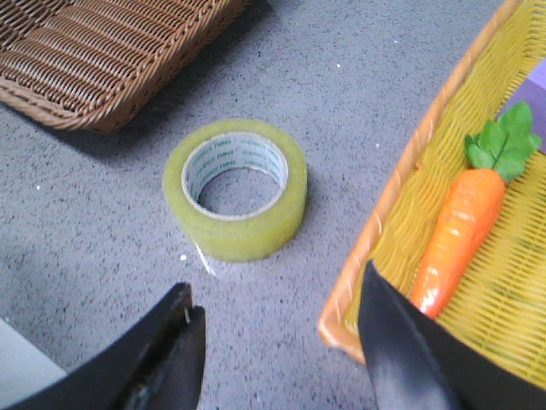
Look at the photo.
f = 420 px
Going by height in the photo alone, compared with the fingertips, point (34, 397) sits lower.
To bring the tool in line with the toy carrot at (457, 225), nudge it right.
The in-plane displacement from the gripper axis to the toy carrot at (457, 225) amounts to 12.9 cm to the right and 5.5 cm down.
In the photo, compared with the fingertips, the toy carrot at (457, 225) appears higher.
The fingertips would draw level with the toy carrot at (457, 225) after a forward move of 17.8 cm.
